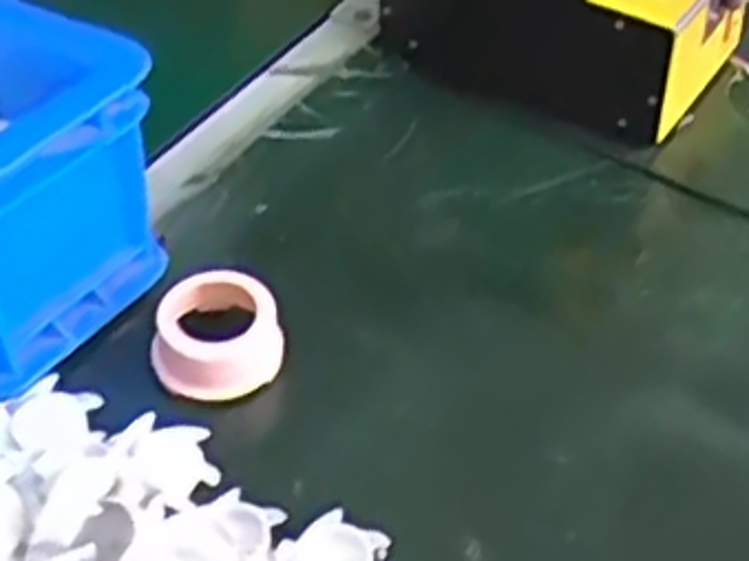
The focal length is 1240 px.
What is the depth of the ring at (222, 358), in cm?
54.2
